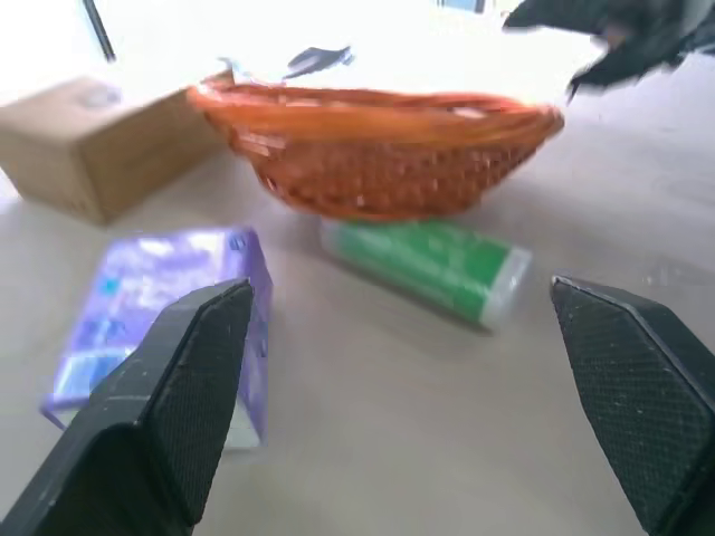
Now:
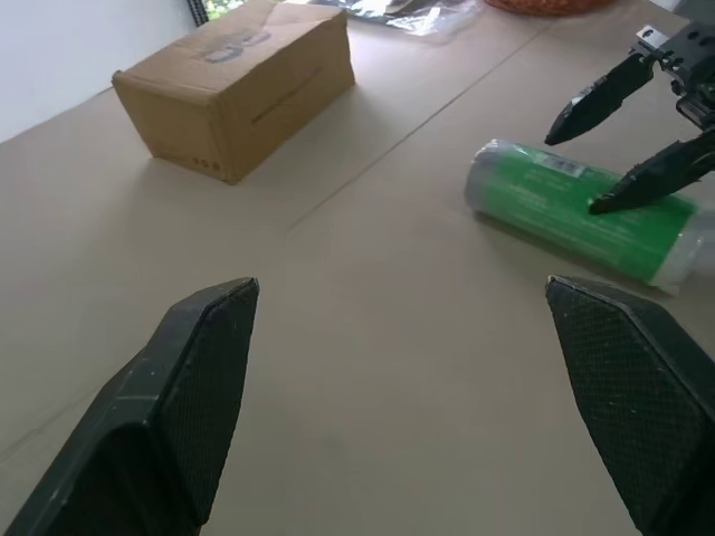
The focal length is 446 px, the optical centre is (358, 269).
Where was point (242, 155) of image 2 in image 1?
[113, 199]
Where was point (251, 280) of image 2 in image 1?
on the gripper
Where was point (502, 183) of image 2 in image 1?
[351, 230]
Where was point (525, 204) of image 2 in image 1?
[372, 250]
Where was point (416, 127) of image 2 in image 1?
hidden
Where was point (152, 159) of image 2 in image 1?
[20, 200]
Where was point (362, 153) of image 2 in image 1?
[238, 201]
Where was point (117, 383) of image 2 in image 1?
on the gripper
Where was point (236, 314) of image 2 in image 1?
on the gripper
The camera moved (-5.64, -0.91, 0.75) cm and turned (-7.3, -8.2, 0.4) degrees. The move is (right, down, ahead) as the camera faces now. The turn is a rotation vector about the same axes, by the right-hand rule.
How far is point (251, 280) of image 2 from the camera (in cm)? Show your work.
In image 1: it moves with the camera, so can't triangulate
Estimated depth ~ 9.9 cm
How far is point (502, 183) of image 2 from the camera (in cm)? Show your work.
In image 1: (351, 230)
Lens distortion: small
With the camera's turn undone = (351, 230) rotated by (7.3, 8.2, -0.4) degrees = (415, 171)
Disparity in x = 415 - 502 = -87 px
Pixels from centre = 415 - 358 = 57 px
Depth = (focal length * move right - pixels from centre * move ahead) / disparity = (446 * (-5.64) - 57 * 0.75) / (-87) = (-2515.44 - 42.75) / (-87) = -2558.19 / (-87) = 29.4 cm
